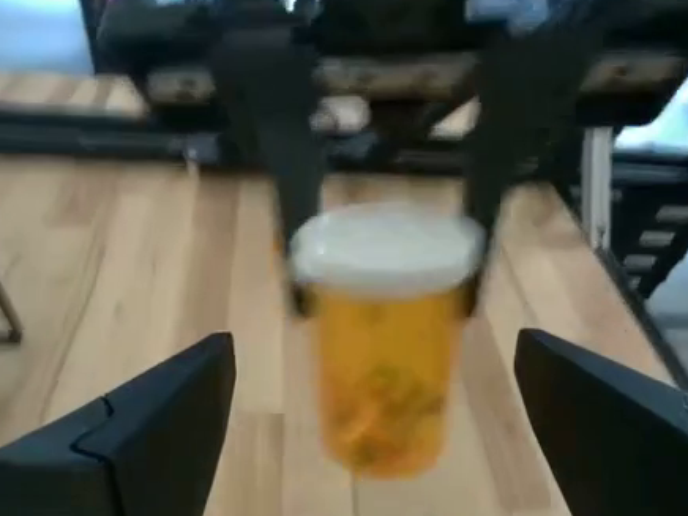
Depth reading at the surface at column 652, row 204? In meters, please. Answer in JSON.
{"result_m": 0.637}
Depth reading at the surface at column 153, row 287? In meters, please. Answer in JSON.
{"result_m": 0.418}
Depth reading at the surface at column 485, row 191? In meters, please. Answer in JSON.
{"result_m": 0.138}
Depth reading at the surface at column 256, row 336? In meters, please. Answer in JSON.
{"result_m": 0.397}
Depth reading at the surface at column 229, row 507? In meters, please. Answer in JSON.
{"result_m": 0.303}
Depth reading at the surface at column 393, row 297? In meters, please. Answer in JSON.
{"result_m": 0.111}
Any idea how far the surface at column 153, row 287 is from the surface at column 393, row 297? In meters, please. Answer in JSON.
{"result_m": 0.350}
